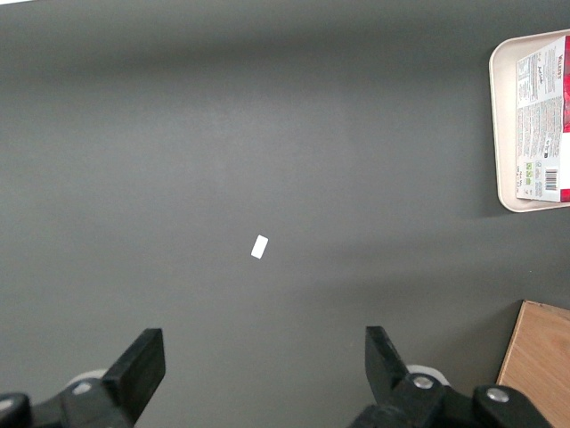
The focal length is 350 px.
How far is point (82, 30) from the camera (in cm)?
54.4
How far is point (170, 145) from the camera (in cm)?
56.3
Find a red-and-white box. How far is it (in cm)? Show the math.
Location: (543, 73)
Edge pixels: (543, 48), (543, 200)
Apparent size = 200 - 48 = 152 px
True size ≈ 20.5 cm
Distance = focal length × true size / apparent size = 350 × 20.5 / 152 = 47.2 cm
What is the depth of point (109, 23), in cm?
54.1
